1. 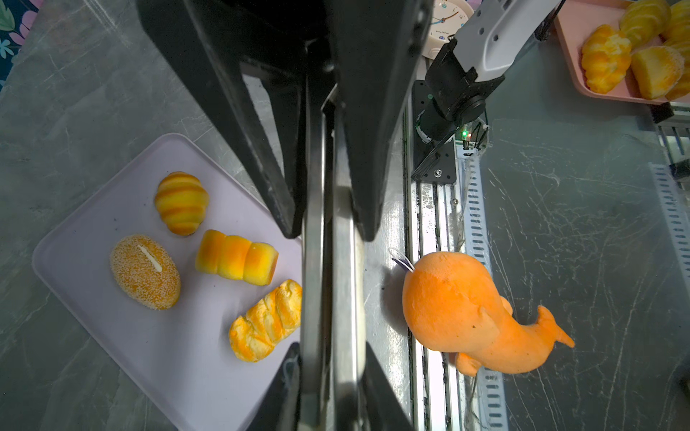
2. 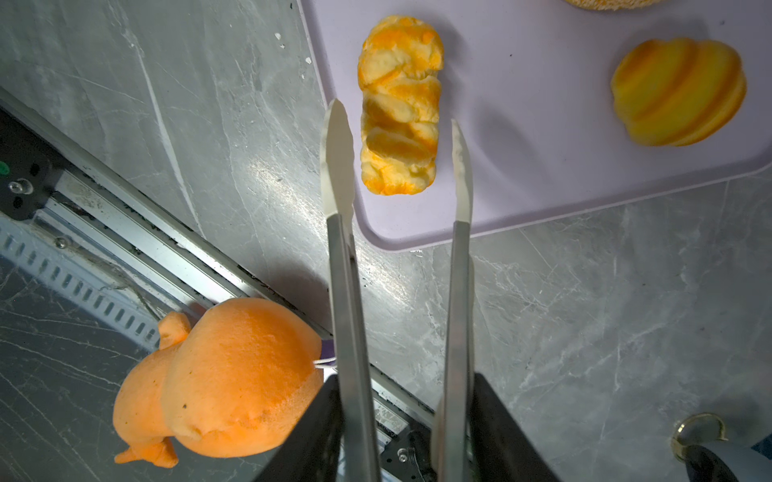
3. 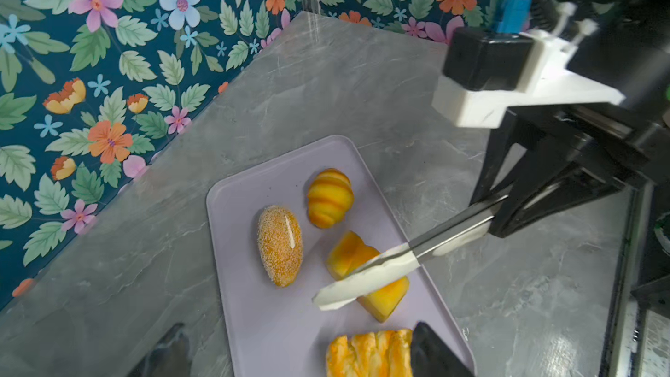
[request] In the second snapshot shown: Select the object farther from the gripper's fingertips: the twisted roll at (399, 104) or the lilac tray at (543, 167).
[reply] lilac tray
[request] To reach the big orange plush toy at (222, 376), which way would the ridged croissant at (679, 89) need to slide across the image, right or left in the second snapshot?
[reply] left
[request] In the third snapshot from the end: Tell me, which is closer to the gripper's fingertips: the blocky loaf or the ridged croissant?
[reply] blocky loaf
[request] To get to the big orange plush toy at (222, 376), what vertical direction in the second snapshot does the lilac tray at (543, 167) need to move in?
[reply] down
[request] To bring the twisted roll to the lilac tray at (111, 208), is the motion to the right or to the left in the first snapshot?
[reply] left
